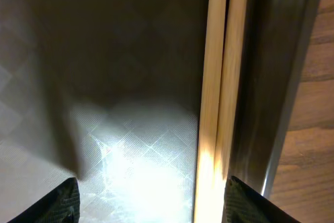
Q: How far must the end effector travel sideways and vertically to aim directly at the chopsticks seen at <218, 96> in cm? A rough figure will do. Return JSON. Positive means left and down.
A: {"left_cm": -3, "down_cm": -4}
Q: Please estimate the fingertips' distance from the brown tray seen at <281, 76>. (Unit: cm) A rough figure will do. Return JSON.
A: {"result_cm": 7}
